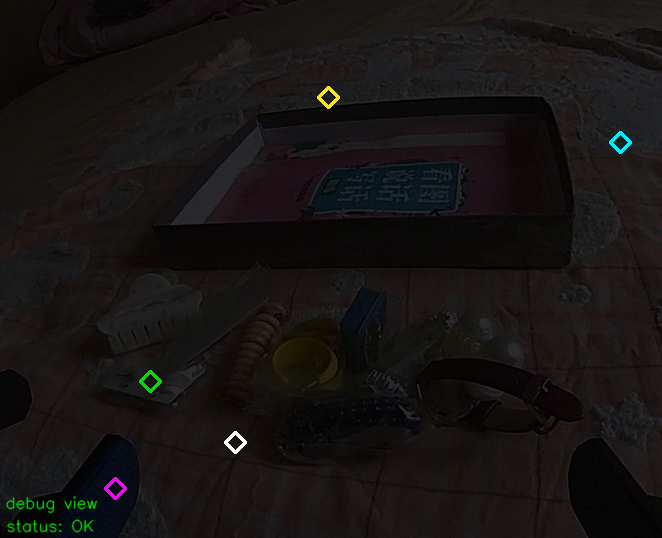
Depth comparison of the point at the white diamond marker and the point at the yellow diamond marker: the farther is the point at the yellow diamond marker.
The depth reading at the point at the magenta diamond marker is 101 mm.
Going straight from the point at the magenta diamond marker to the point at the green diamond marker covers 222 mm.
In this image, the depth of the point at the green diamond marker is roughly 312 mm.
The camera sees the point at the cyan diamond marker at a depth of 441 mm.
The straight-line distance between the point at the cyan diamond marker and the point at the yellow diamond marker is 354 mm.
